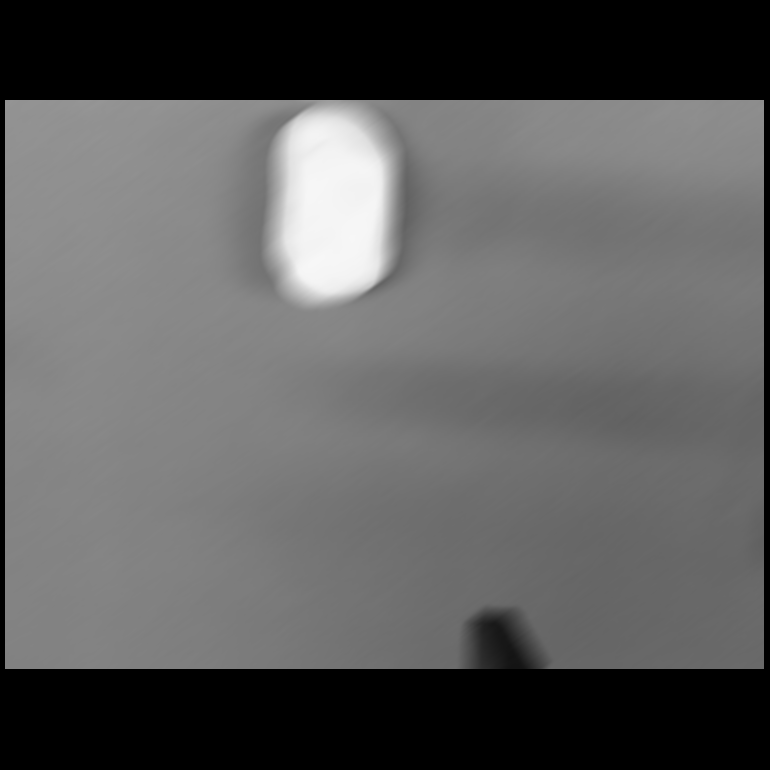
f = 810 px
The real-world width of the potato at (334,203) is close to 6cm.
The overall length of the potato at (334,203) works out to 9cm.
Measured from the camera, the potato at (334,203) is 36cm away.
